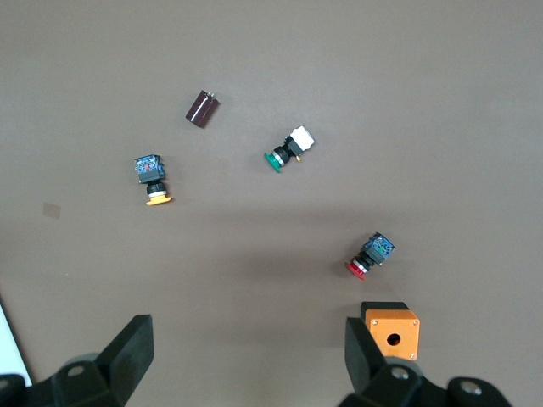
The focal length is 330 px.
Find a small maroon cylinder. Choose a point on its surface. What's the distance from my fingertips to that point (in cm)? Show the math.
Where the fingertips would meet: at (252, 324), depth ~ 16.4 cm
Small maroon cylinder: at (206, 103), depth ~ 50.7 cm
Ahead = object depth - fingertip depth = 50.7 - 16.4 = 34.3 cm
Right of the fingertips ~ -9.3 cm
Down from the fingertips ~ -21.6 cm
Distance = sqrt(ahead**2 + right**2 + down**2) = sqrt(34.3**2 + (-9.3)**2 + (-21.6)**2) = 41.6 cm
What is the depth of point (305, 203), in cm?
55.1
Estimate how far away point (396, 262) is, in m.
0.562
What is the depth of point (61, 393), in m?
0.098
